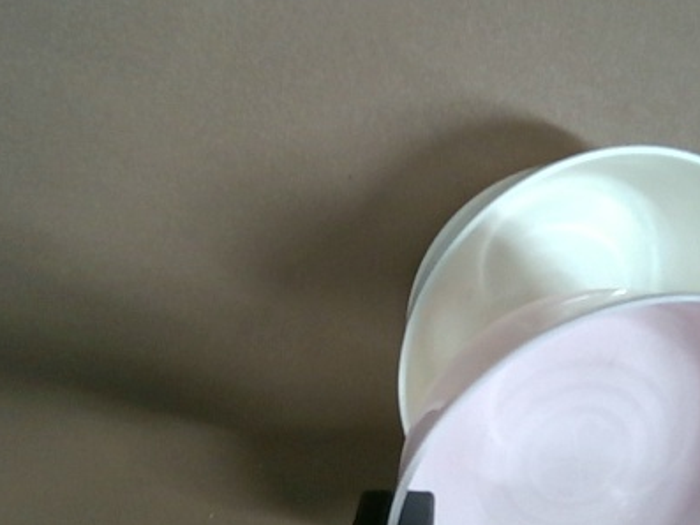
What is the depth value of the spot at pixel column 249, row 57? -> 187 mm.
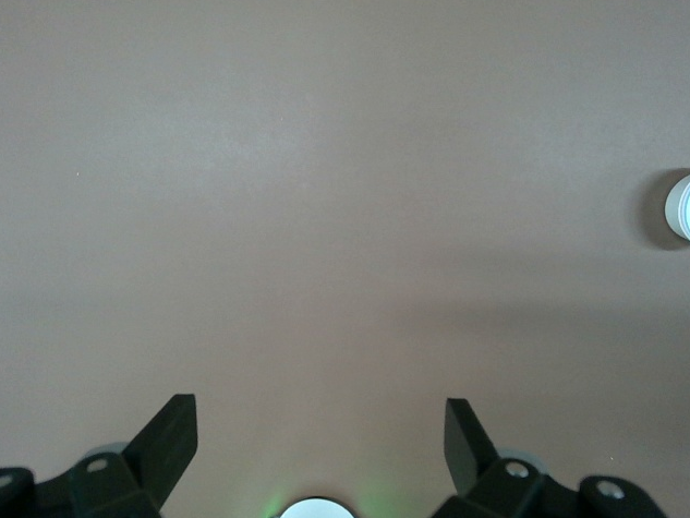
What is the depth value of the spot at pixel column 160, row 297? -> 669 mm.
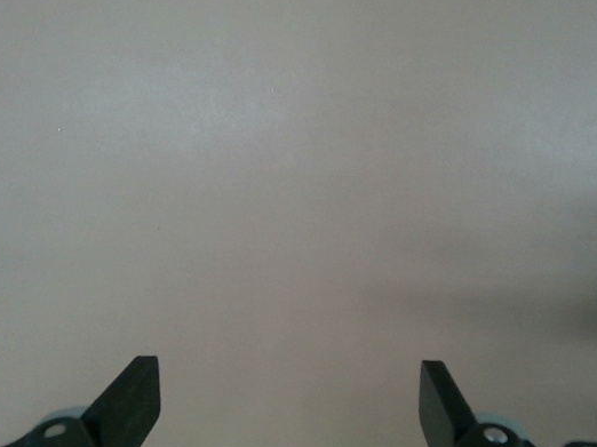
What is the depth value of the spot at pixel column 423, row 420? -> 150 mm.
